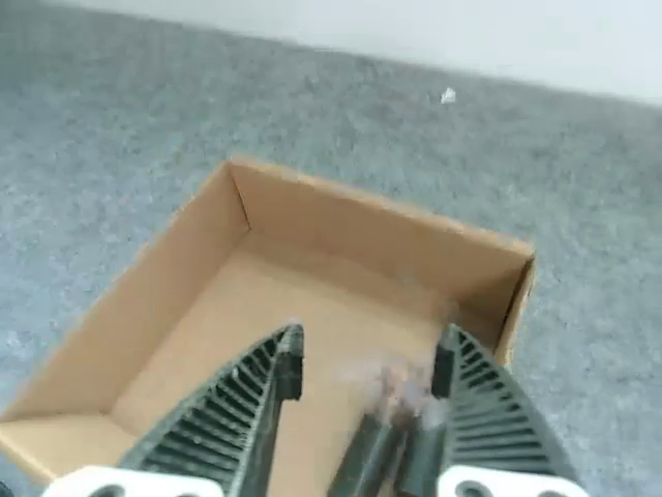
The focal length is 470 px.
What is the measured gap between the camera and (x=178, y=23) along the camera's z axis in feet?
1.41

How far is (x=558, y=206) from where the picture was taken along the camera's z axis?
26.2 cm

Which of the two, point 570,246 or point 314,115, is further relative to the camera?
point 314,115

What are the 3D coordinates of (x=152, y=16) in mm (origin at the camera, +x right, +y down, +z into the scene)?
(-178, -218, 438)

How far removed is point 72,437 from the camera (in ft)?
0.57

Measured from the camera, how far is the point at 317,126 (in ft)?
1.06

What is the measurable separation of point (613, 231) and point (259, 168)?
0.618ft

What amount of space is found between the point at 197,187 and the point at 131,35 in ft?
0.72

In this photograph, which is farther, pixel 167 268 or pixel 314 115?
pixel 314 115

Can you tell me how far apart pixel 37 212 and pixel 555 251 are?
1.027ft

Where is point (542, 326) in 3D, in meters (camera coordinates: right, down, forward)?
(0.094, 0.037, 0.221)

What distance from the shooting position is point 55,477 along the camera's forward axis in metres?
0.15

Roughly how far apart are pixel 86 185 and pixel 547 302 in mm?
291

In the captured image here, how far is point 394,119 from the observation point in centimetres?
31.9

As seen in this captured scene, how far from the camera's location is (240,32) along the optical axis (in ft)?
1.34

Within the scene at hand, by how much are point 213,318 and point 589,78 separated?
0.926 feet

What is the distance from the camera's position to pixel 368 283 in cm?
24.1

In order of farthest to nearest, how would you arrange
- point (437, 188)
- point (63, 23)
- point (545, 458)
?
1. point (63, 23)
2. point (437, 188)
3. point (545, 458)

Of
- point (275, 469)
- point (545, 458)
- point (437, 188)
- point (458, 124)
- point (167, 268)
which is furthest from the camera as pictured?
point (458, 124)

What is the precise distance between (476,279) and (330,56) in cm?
24.4

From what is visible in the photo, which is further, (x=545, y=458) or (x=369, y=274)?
(x=369, y=274)

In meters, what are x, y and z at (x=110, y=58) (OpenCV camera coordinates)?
(-0.201, -0.164, 0.405)

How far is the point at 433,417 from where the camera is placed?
0.603ft
